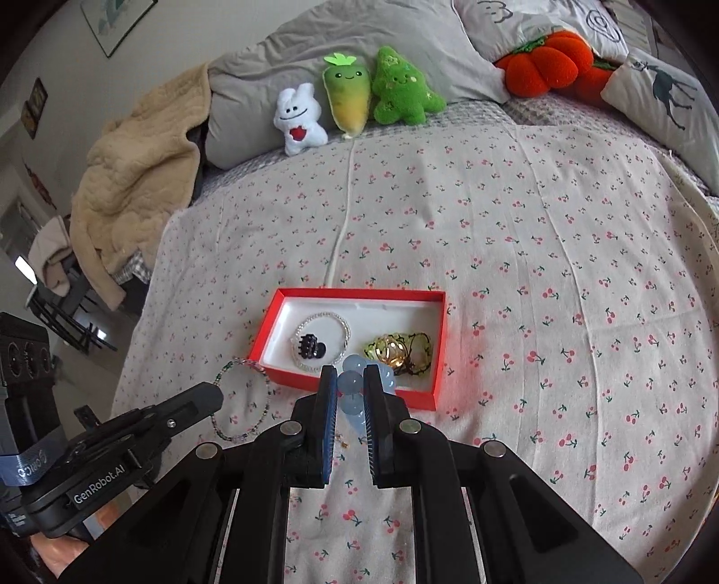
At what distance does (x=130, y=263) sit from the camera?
0.794m

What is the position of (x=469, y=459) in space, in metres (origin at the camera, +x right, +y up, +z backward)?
(0.034, -0.045, -0.065)

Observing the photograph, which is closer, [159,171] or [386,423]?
[386,423]

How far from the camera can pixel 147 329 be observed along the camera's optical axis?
1.753ft

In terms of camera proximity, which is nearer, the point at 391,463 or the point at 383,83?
the point at 391,463

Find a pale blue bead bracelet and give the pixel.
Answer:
(354, 404)

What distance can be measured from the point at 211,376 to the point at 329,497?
224 mm

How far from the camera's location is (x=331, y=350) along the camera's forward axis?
0.858 ft

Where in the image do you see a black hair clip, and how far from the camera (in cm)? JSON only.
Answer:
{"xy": [310, 349], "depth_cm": 25.2}

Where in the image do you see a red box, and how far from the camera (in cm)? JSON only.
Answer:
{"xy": [438, 341], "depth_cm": 22.2}

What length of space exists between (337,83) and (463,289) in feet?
1.783

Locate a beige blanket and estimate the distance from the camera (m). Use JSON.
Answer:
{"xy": [130, 179], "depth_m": 0.685}

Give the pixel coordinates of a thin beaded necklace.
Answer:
(265, 395)

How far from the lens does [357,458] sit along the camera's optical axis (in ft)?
0.739

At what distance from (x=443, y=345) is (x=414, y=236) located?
0.167 metres

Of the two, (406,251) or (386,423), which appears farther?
(406,251)

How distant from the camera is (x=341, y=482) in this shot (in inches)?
8.46

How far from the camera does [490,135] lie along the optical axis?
14.43 inches

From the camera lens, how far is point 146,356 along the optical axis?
45.9 centimetres

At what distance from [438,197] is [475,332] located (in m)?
0.205

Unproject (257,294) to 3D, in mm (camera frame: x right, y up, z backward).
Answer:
(-138, 13, -390)

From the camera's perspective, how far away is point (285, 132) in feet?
1.940
